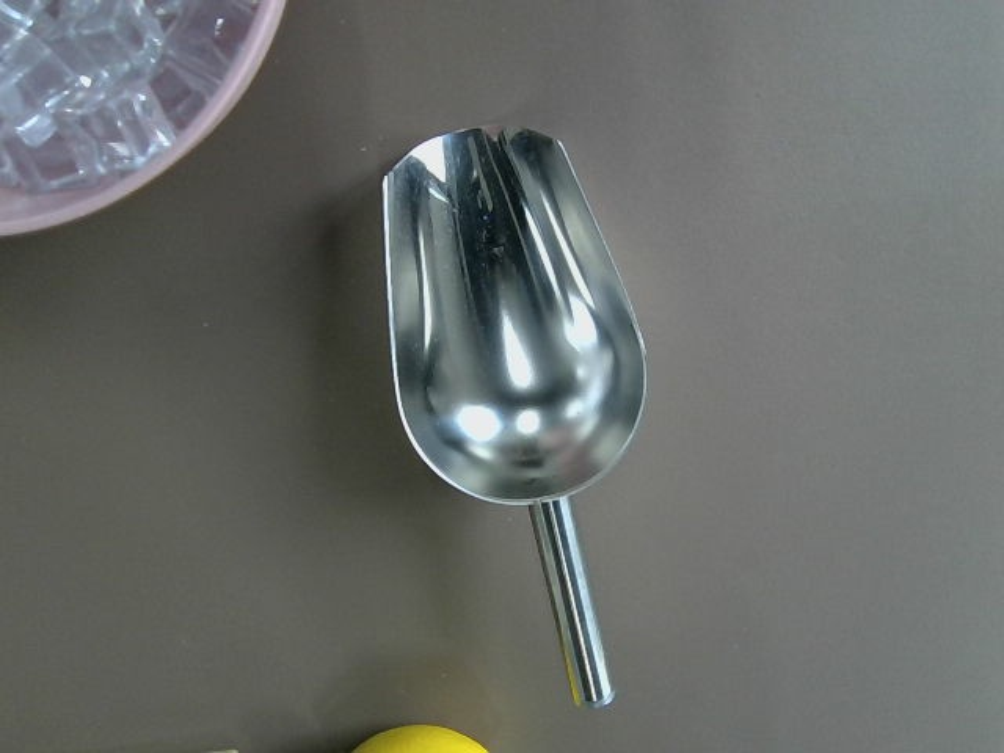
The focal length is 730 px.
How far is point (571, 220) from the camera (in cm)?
27.9
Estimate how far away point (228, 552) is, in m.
0.337
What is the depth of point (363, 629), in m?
0.353
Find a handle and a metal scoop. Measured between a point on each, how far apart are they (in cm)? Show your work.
Handle: pixel (552, 516), depth ≈ 28.9 cm
Metal scoop: pixel (518, 352), depth ≈ 29.5 cm
Gap across the image ≈ 6.7 cm
Depth gap = 29.5 - 28.9 = 0.6 cm
Distance = √(gap across the image² + depth gap²) = √(6.7² + 0.6²) = 6.7 cm
